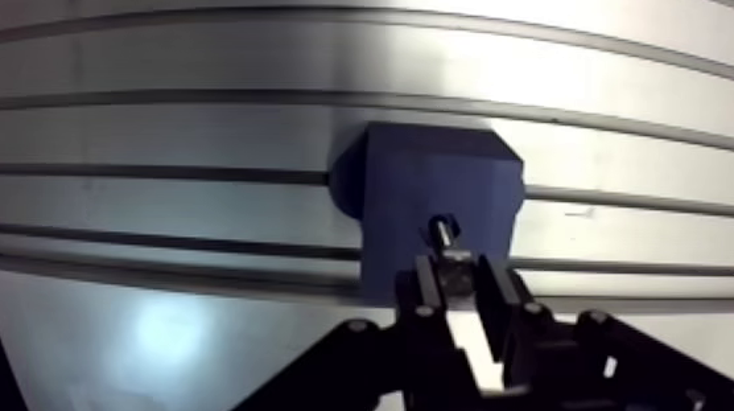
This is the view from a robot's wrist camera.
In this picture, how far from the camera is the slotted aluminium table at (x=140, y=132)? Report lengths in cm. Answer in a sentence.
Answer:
The slotted aluminium table at (x=140, y=132) has a depth from the camera of 30.1 cm.
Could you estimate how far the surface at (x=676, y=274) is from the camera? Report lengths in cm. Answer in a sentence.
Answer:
The surface at (x=676, y=274) has a depth from the camera of 32.7 cm.
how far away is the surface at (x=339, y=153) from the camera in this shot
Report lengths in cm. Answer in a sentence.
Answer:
Along the camera's viewing axis, the surface at (x=339, y=153) is 30.4 cm out.
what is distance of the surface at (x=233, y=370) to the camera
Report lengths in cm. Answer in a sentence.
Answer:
The surface at (x=233, y=370) sits 35.1 cm from the camera.
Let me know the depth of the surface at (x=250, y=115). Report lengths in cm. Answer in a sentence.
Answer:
The camera sees the surface at (x=250, y=115) at a depth of 29.7 cm.
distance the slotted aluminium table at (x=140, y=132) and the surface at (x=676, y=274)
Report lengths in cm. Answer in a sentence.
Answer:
Going straight from the slotted aluminium table at (x=140, y=132) to the surface at (x=676, y=274) covers 39.1 cm.
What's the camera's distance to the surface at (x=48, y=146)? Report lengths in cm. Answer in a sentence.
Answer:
From the viewpoint of this photo, the surface at (x=48, y=146) is 30.4 cm away.
